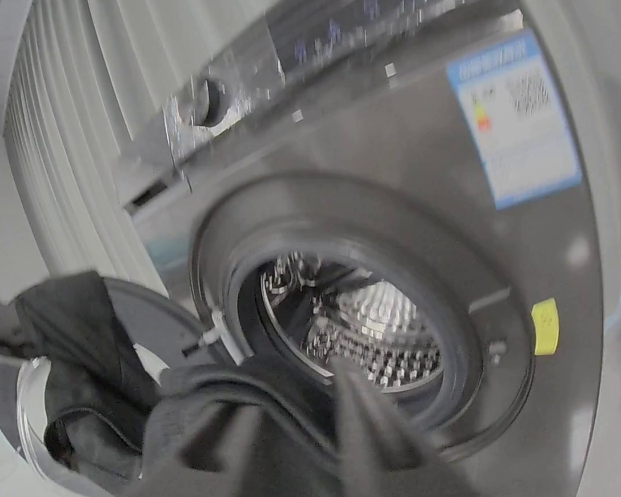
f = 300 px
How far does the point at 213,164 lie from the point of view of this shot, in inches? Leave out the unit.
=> 12.5
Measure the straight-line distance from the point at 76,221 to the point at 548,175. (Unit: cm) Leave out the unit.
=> 259.2
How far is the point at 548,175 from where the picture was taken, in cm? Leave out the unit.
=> 17.5
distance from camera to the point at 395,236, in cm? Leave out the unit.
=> 26.5
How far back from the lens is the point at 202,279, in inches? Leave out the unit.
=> 17.7
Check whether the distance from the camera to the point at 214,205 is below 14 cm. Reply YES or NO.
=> NO
